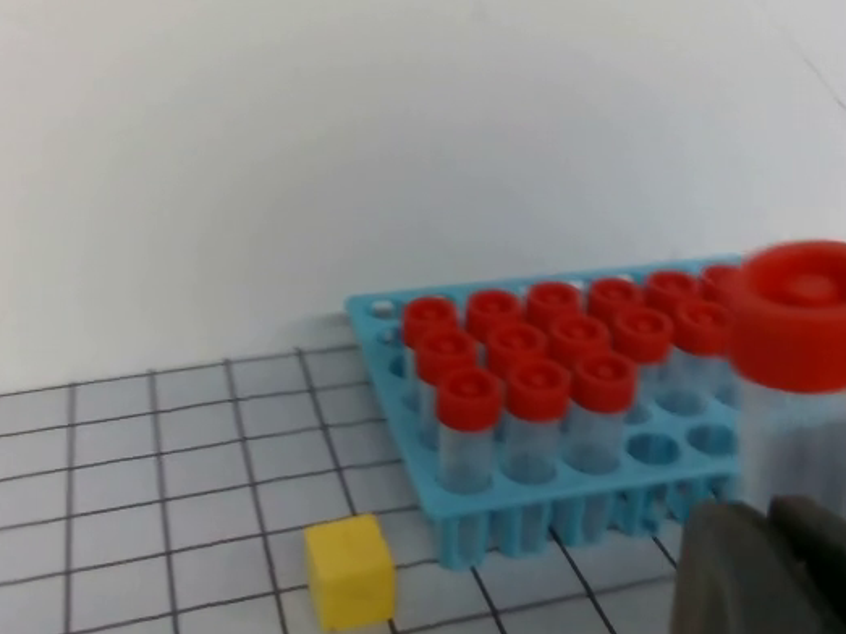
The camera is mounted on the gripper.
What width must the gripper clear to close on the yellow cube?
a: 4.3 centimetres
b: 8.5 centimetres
a
